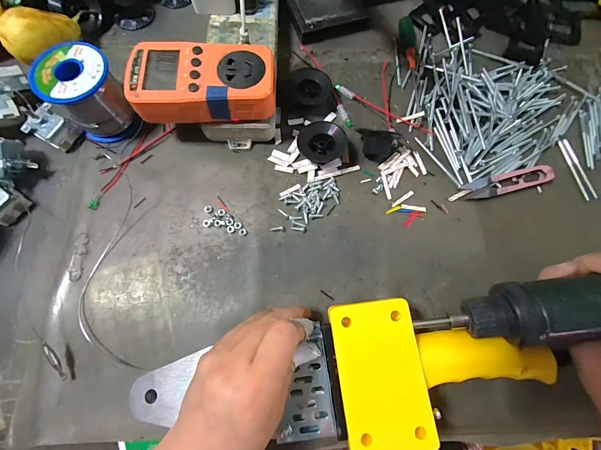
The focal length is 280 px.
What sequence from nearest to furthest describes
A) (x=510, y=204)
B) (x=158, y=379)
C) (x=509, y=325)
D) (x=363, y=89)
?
(x=509, y=325) < (x=158, y=379) < (x=510, y=204) < (x=363, y=89)

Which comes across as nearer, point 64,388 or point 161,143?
point 64,388

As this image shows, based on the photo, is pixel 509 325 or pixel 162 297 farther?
pixel 162 297

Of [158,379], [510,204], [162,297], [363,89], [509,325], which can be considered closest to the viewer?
[509,325]

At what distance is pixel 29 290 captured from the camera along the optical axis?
0.815ft

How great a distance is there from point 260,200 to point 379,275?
0.138m

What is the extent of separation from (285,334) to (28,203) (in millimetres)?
289

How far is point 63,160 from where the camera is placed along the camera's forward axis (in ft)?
0.961

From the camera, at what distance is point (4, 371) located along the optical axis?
23.3cm

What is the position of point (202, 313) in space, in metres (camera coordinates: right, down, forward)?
(-0.088, 0.079, 0.251)

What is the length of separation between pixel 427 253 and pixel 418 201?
0.055 meters

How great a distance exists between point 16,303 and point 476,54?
0.549 metres

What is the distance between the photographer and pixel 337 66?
340 mm

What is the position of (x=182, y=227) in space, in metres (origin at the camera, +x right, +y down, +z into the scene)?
(-0.116, 0.003, 0.276)

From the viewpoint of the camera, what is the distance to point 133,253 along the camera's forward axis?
26.6 centimetres

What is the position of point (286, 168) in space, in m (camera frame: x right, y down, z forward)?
(-0.015, -0.059, 0.294)

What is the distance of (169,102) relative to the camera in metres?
0.243

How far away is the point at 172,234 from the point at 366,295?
0.194m

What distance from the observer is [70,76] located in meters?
0.251

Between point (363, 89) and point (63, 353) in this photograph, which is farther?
point (363, 89)

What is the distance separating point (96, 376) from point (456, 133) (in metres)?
0.415

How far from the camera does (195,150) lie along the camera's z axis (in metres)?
0.299

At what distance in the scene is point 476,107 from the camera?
1.045 ft
